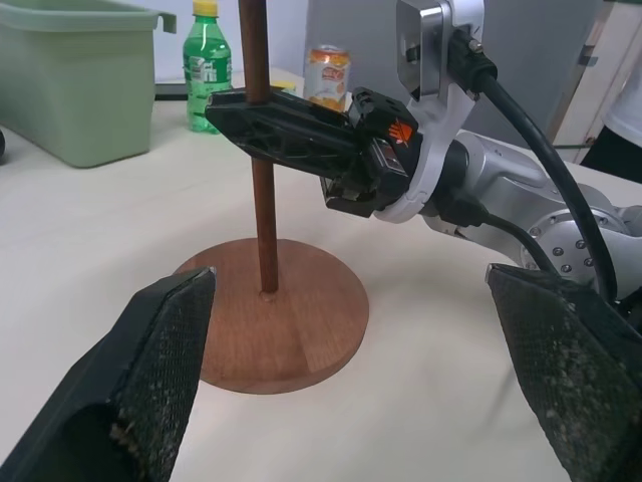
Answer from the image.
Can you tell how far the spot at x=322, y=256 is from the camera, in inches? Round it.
12 inches.
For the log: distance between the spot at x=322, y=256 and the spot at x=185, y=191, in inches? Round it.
About 7 inches.
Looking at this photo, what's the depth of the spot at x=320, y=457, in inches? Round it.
Somewhere near 8 inches.
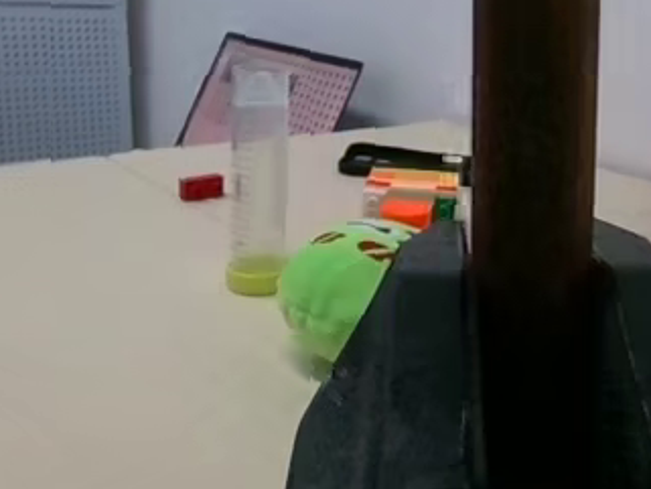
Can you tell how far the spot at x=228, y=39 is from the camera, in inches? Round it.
49 inches.
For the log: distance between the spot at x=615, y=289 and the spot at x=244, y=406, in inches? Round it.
About 12 inches.
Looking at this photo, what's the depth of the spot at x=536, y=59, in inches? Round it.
Somewhere near 3 inches.
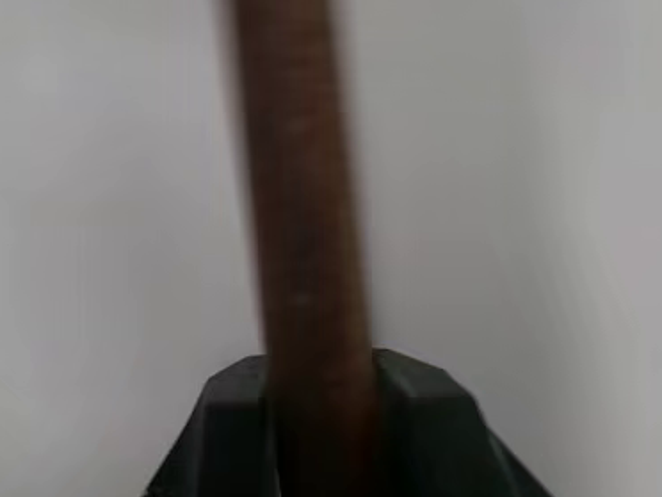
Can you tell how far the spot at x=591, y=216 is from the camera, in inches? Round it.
5 inches.
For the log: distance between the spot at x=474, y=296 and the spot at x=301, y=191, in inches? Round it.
About 2 inches.
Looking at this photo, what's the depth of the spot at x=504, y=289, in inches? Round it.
Somewhere near 4 inches.
